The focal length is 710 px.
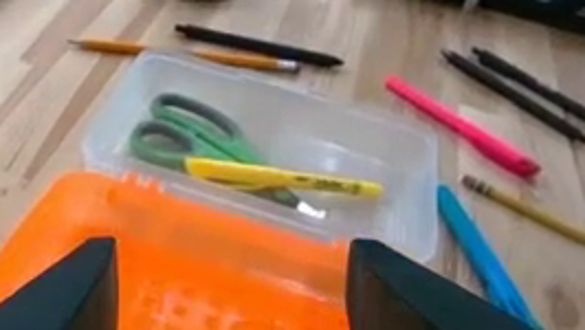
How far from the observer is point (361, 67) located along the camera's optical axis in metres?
0.634

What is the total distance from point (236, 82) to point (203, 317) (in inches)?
7.83

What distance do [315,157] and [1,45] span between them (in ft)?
0.858

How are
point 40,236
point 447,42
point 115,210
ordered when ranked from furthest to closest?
point 447,42, point 115,210, point 40,236

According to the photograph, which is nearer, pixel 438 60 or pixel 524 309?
pixel 524 309

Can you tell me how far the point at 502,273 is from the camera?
0.457 m

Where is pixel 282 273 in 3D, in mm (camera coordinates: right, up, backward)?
(-7, -63, -419)

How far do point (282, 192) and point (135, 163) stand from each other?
0.101 metres

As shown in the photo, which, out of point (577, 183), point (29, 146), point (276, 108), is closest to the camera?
point (29, 146)

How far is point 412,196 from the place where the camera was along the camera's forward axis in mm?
494

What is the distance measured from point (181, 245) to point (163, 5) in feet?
0.987

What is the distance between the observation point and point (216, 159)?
1.540 ft

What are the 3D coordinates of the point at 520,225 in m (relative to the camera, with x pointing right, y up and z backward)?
(0.153, -0.041, -0.518)

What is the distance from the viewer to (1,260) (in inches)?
13.11

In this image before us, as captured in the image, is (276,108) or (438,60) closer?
(276,108)

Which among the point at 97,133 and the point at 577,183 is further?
the point at 577,183

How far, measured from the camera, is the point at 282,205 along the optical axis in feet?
1.398

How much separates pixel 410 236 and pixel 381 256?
1.201ft

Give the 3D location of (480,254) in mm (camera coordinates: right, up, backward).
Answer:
(114, -55, -469)

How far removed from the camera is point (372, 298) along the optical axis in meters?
0.098

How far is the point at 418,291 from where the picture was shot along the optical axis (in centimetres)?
8.9

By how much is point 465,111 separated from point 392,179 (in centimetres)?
14.1

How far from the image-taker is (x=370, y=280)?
0.318ft
